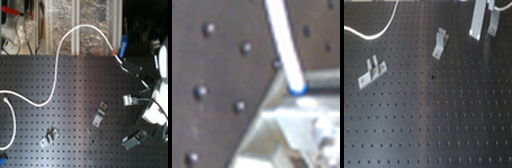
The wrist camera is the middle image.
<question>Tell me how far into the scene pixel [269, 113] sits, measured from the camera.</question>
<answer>Around 17.9 cm.</answer>
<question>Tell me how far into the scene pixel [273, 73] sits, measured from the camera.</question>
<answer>Around 19.1 cm.</answer>
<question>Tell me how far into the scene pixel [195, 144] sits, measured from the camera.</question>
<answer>Around 15.5 cm.</answer>
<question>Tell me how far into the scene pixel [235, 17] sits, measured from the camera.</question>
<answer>Around 17.6 cm.</answer>
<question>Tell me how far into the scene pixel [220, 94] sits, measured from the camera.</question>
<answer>Around 16.6 cm.</answer>
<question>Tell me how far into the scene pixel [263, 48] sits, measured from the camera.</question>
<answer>Around 18.8 cm.</answer>
